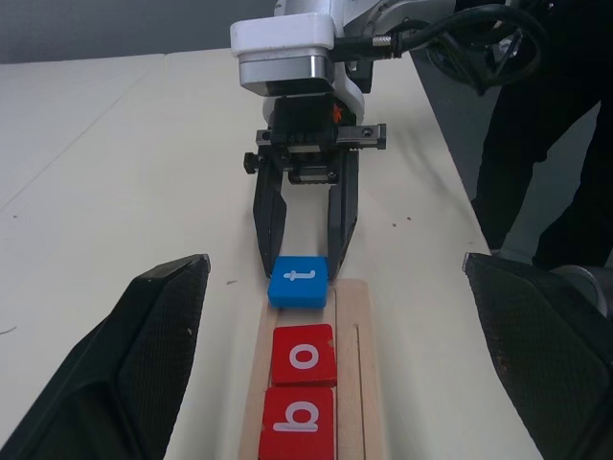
Q1. How far away from the viewer does the spot at pixel (300, 176) sit? In millimeters, please. Just the number.
A1. 237

Q2. The spot at pixel (153, 326): more than 100 mm from the lens or not? True or false?
A2. false

Q3. Q: distance between the spot at pixel (564, 383) and the spot at pixel (429, 247)? In millimeters, please. Just the number.
A3. 188

Q4. The spot at pixel (350, 301) or the spot at pixel (66, 360), which one's closer?
A4. spot at pixel (66, 360)

Q5. Determine the distance from the spot at pixel (12, 348) to the spot at pixel (350, 301). In millimeters, please. Just the number.
A5. 203

Q6. Could you estimate how far the spot at pixel (429, 247) is from the camera? In millimeters, please. Just the number.
A6. 250

